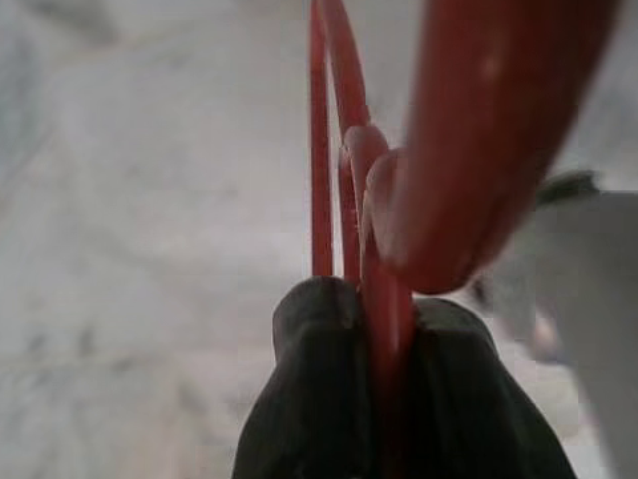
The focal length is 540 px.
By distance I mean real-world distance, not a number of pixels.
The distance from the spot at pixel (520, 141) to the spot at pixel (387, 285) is twenty-six millimetres.
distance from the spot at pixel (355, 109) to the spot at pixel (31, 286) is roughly seven hundred ninety-eight millimetres
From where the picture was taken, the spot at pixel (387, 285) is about seventy-six millimetres away.
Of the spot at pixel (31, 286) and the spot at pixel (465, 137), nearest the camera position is the spot at pixel (465, 137).
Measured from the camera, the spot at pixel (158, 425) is seven hundred ninety-one millimetres away.
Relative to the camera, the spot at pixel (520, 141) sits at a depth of sixty-five millimetres.
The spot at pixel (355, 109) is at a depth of one hundred nine millimetres.
